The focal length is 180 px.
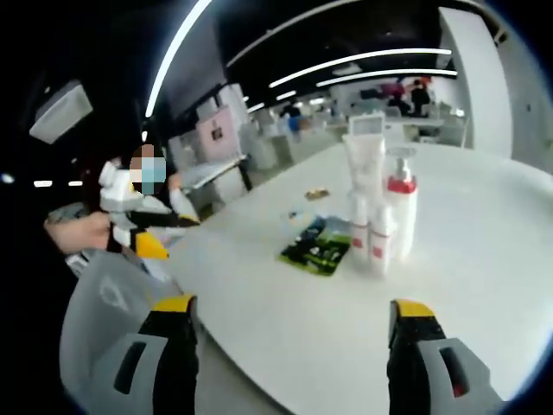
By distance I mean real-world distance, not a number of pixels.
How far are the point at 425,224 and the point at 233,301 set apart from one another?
0.378 m

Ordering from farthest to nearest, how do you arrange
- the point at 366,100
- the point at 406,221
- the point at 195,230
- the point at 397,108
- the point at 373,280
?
the point at 366,100 → the point at 397,108 → the point at 195,230 → the point at 373,280 → the point at 406,221

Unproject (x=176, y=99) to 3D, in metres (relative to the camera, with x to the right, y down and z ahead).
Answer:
(-0.574, -0.602, 0.672)

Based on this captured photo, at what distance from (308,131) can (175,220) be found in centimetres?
279.6

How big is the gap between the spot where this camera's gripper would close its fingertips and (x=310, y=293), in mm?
134

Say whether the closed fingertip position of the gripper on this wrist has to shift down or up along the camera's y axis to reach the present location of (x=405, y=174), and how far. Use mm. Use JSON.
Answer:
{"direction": "up", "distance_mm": 106}

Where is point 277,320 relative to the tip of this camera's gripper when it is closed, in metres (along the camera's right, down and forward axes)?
(-0.025, 0.086, 0.094)

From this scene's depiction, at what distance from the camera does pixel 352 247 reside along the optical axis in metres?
0.253

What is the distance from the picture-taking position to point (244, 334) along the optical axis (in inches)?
8.29

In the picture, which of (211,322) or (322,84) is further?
(322,84)

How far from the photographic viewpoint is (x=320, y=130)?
2.558 m

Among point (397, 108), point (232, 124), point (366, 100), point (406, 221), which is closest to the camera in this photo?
point (406, 221)

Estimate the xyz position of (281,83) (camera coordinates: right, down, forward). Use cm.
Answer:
(-18.7, -362.1, 403.2)

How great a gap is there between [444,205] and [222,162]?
2.629 feet

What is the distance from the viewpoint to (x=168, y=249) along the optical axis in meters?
0.499

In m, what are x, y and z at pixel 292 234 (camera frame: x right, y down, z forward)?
(0.009, 0.038, 0.388)

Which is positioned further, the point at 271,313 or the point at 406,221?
the point at 271,313

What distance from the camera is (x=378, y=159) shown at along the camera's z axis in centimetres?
20.2

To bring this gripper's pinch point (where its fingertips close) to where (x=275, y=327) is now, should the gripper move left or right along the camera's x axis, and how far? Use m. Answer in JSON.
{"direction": "left", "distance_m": 0.028}

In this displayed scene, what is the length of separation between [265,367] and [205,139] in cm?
95.7

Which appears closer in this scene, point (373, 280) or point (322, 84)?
point (373, 280)

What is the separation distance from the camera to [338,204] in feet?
1.457

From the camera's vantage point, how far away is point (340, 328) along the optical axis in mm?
187

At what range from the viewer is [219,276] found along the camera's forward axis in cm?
33.2

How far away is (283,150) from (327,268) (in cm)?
330.2

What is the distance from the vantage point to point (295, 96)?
417.1cm

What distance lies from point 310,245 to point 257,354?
21.1 centimetres
